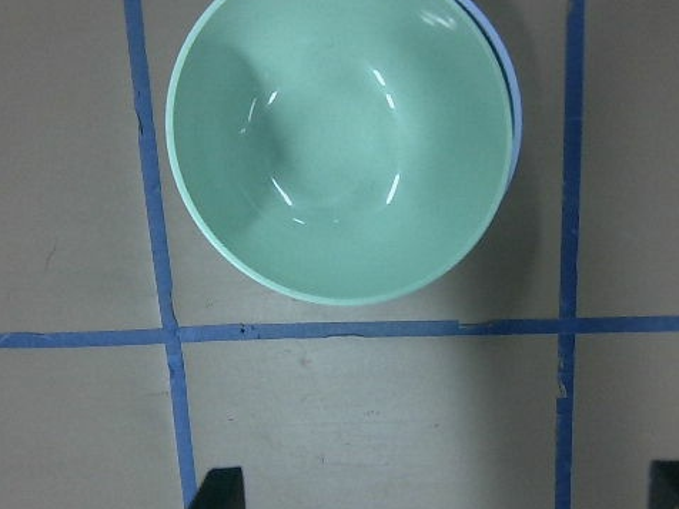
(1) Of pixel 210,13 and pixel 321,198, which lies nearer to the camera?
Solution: pixel 210,13
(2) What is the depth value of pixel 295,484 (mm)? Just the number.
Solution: 433
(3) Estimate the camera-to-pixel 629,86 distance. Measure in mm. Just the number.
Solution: 350
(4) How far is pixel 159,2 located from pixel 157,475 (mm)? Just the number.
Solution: 293
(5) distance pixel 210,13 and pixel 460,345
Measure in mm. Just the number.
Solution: 233
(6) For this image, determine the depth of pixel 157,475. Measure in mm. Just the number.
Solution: 443
